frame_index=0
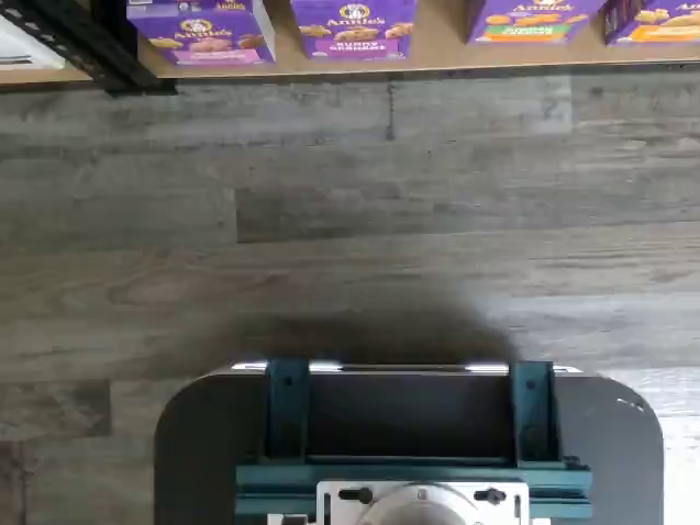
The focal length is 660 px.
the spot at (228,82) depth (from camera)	100.4 cm
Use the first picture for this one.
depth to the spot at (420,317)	97.9 cm
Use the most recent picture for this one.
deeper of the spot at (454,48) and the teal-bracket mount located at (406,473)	the spot at (454,48)
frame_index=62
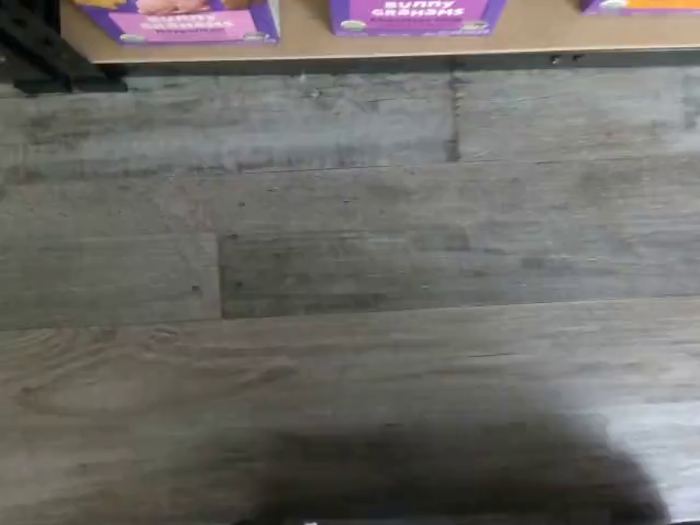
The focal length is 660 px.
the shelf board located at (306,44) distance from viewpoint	58.7 cm
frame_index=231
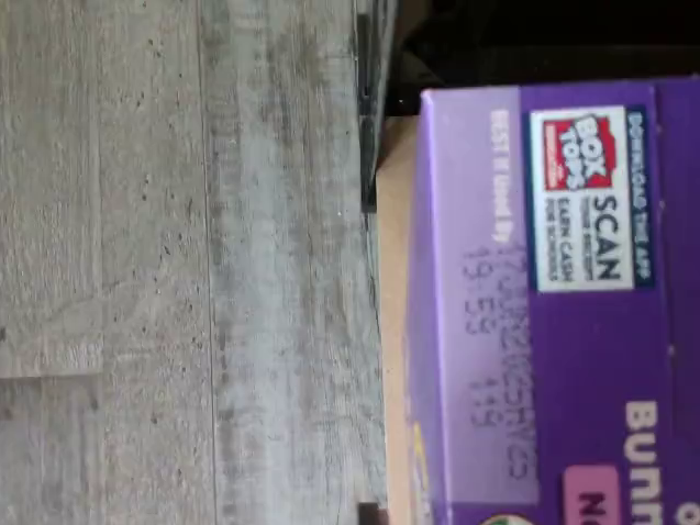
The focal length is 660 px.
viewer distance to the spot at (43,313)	35.8 cm
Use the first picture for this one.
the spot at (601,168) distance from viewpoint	97.9 cm
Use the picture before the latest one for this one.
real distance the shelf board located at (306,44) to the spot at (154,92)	17.1 cm
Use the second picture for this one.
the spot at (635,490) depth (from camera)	62.7 cm
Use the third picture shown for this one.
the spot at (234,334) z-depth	35.8 cm
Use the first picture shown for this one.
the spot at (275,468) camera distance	58.4 cm
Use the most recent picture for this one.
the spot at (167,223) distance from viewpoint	36.2 cm
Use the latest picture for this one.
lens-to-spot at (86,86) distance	36.8 cm
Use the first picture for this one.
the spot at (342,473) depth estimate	57.6 cm
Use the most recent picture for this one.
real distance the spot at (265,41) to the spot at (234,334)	16.3 cm
